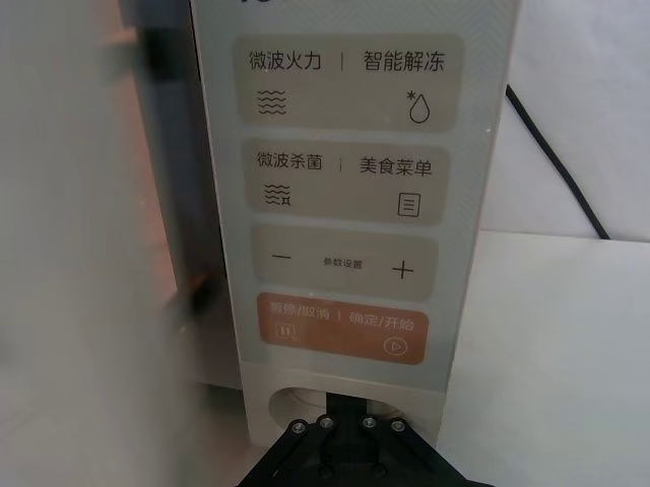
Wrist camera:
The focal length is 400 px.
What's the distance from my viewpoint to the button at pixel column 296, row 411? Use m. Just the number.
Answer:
0.173
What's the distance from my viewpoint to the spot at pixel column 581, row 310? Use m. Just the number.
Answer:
0.295
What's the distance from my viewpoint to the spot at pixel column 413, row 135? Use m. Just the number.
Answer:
0.104
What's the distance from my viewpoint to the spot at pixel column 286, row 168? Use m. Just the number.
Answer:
0.116
